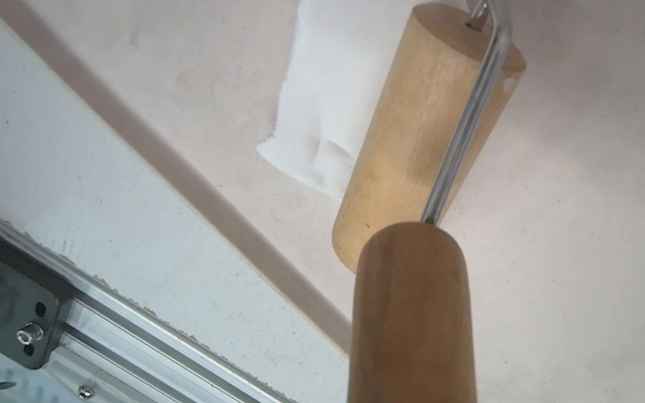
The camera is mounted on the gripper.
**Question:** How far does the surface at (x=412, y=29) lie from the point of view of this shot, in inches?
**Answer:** Roughly 5.1 in.

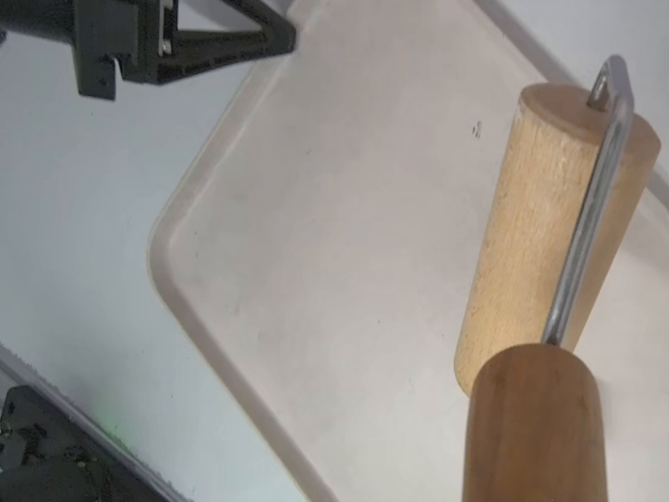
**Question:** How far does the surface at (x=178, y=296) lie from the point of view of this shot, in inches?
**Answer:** Roughly 16.1 in.

